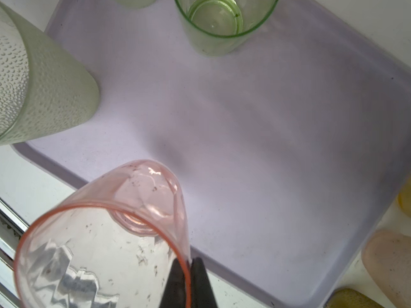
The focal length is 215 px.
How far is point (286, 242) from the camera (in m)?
0.236
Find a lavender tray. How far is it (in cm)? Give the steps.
Position in the image: (280, 116)
Endpoints: (56, 9), (385, 209)
Apparent span = √((385 − 56)² + (209 − 9)²) = 385 px
Real span ≈ 38.9 cm
Distance from the camera = focal length × real span ÷ apparent span = 215 × 38.9 ÷ 385 = 21.7 cm
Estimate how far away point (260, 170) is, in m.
0.229
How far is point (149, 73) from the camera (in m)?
0.219
